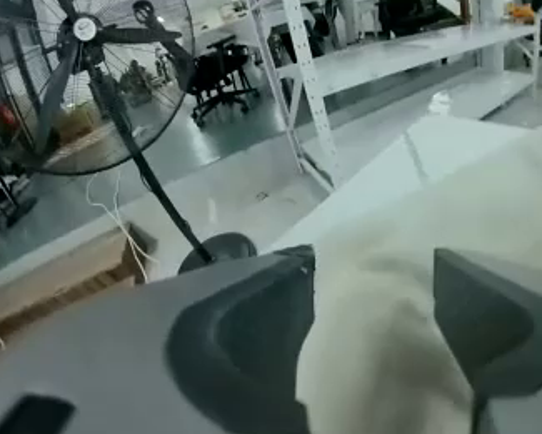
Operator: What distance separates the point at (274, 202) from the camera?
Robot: Around 145.8 cm
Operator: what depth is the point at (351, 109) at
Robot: Around 150.5 cm
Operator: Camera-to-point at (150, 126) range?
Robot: Around 86.0 cm
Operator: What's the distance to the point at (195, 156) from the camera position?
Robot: Around 168.8 cm
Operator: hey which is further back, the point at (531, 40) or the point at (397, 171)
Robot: The point at (531, 40)
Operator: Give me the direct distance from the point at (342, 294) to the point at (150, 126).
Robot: Around 90.6 cm
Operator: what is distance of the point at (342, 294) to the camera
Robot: Around 15.7 cm
